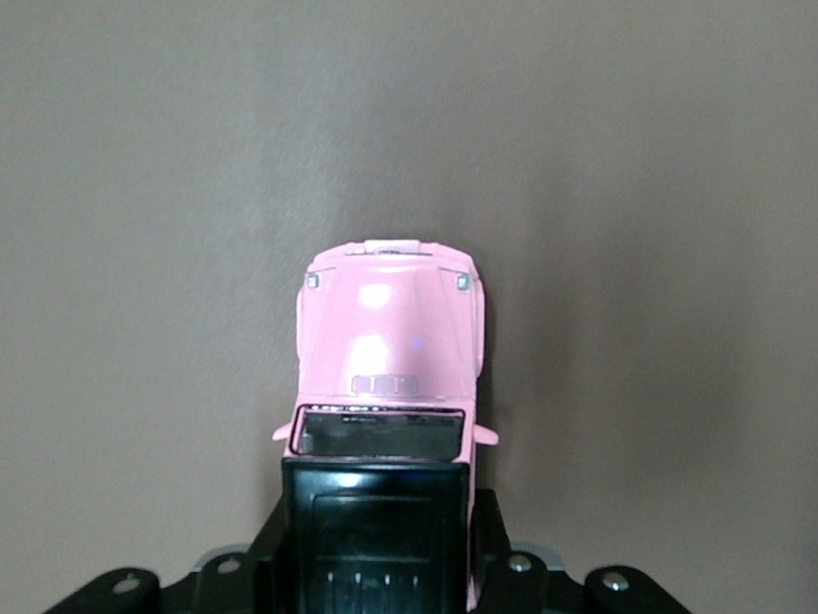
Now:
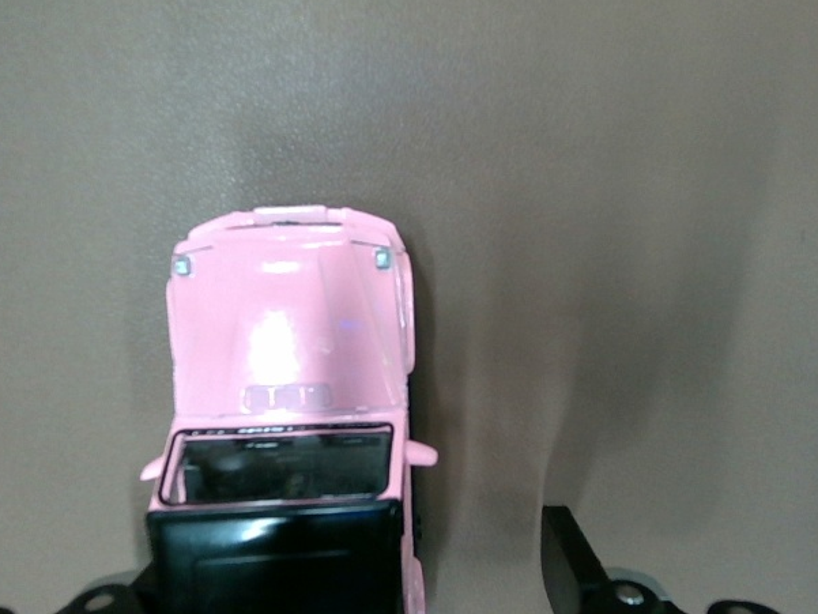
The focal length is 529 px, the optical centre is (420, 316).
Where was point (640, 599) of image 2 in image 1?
on the gripper
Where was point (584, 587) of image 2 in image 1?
on the gripper
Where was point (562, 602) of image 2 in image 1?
on the gripper
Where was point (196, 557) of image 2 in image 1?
on the gripper
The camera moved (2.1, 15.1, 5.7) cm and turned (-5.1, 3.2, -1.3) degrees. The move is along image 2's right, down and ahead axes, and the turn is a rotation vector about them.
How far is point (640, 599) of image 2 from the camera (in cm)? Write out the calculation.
In image 1: it moves with the camera, so can't triangulate
Depth by eye ≈ 10.1 cm
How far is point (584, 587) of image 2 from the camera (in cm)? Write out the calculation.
In image 1: it moves with the camera, so can't triangulate
Depth by eye ≈ 11.2 cm
